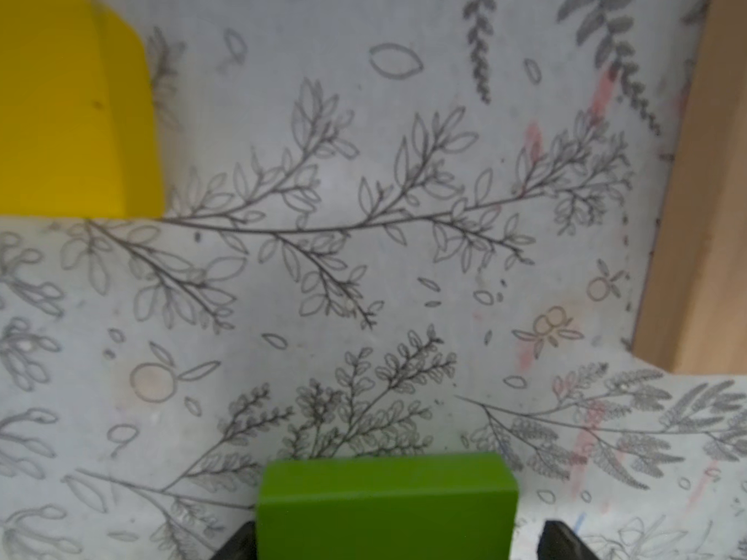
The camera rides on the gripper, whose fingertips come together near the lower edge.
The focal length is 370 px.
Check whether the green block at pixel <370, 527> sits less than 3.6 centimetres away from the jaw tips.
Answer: Yes.
